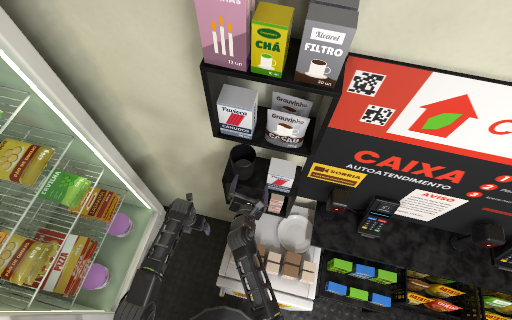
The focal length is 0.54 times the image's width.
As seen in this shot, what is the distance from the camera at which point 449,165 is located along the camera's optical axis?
974 mm

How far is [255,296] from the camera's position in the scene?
0.78 m

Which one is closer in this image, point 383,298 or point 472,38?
point 472,38

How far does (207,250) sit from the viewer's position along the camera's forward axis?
7.414 feet

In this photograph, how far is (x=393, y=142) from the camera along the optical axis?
93.8 centimetres

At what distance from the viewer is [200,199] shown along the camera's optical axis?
2.03 metres

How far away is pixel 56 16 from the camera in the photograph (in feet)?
2.70

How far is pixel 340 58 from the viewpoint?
551mm

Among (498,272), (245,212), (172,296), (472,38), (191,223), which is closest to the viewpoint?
(472,38)

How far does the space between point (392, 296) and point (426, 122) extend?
1631 millimetres

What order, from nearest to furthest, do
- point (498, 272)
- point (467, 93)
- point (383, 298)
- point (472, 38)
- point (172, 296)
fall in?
point (472, 38)
point (467, 93)
point (498, 272)
point (383, 298)
point (172, 296)

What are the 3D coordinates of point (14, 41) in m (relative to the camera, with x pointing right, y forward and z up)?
(-0.608, 0.716, 0.298)

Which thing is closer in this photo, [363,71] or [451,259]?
[363,71]

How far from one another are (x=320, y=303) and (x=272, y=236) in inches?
38.69

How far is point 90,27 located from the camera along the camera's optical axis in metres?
0.83

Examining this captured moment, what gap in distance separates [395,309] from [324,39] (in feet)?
7.38

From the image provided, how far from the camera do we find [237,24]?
0.54 m

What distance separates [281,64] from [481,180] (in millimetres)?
891

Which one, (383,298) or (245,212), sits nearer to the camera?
(245,212)

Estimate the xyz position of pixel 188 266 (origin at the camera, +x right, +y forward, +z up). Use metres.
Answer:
(-0.522, 2.200, -0.824)

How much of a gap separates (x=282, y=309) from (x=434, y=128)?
1750 mm

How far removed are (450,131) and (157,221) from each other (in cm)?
171.6

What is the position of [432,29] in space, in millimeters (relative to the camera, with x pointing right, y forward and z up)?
(373, 600, 276)
